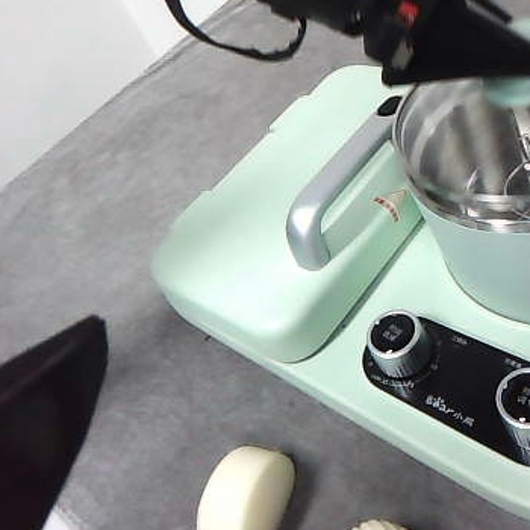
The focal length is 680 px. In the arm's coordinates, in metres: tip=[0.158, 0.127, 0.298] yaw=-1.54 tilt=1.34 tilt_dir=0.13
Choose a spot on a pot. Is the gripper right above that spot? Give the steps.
Pot: at (529, 236)
Where the gripper would land: below the picture
Offset right in the picture ≈ 0.034 m
Offset up in the picture ≈ 0.163 m
Picture right, in the arm's axes = (cos(yaw), sin(yaw)) = (cos(-1.54), sin(-1.54)) = (0.031, -1.000)
Picture up, in the arm's axes = (-sin(yaw), cos(yaw)) = (1.000, 0.031)
Move = offset right * picture right + offset up * picture up = 0.034 * (0.031, -1.000) + 0.163 * (1.000, 0.031) = (0.164, -0.029) m
Goal = tip + move = (0.158, 0.127) + (0.164, -0.029) = (0.322, 0.098) m
Length of the move = sqrt(0.164^2 + (-0.029)^2) = 0.167 m
Lined up (within 0.02 m)? 0.167 >= 0.02, so no
